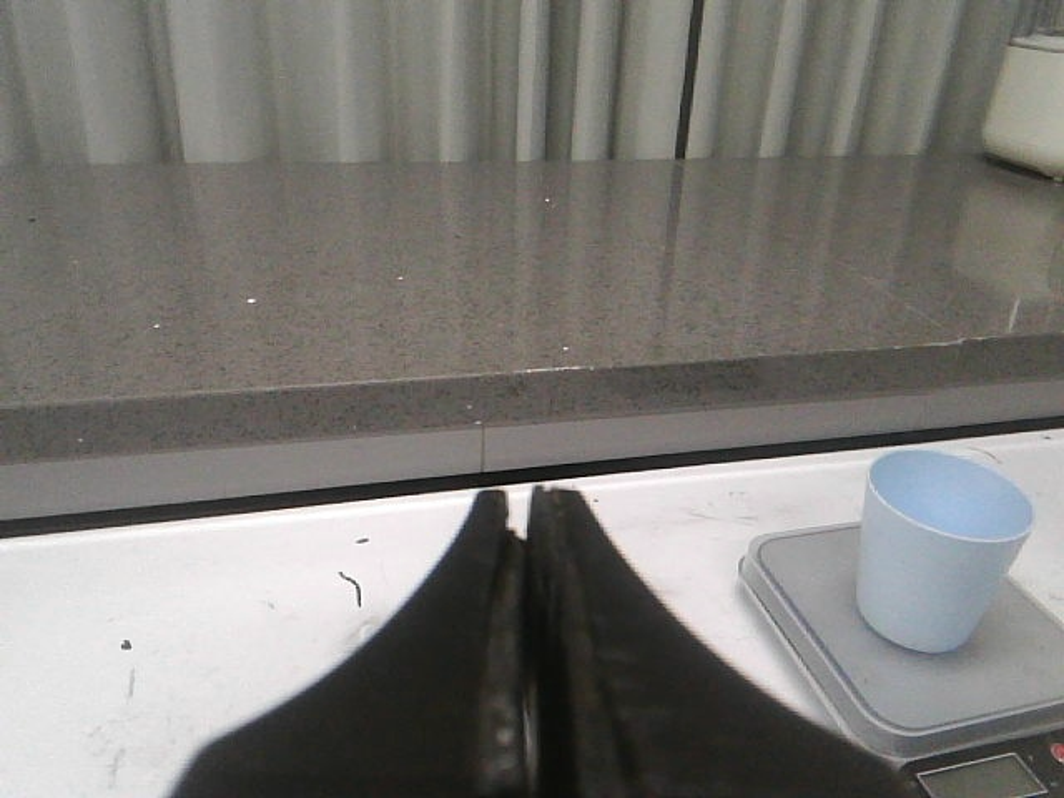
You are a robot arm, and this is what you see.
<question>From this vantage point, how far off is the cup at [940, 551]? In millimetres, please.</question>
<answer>about 378mm</answer>
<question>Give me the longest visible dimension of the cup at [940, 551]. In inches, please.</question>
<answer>about 4.0in</answer>
